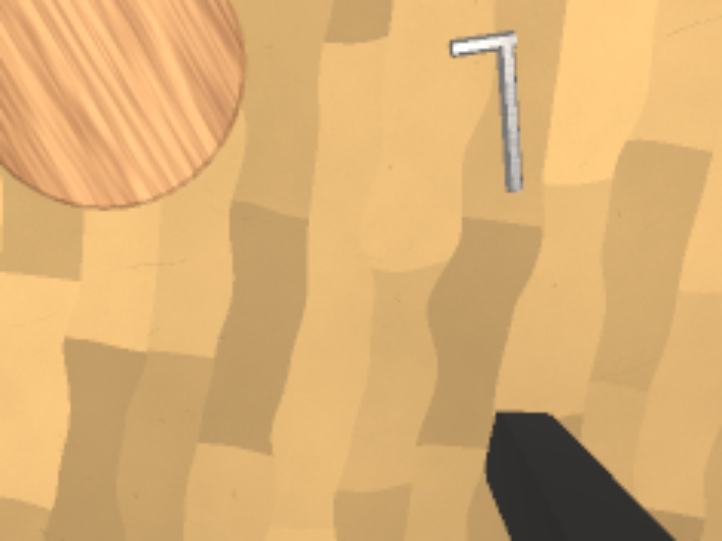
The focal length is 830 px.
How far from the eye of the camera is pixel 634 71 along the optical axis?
0.235m

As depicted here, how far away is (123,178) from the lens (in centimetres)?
14.5

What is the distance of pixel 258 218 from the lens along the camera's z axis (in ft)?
0.751

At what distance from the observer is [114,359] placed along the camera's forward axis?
233 mm

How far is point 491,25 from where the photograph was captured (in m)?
0.226

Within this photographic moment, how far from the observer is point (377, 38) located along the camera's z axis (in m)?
0.222

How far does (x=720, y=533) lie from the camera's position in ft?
0.911
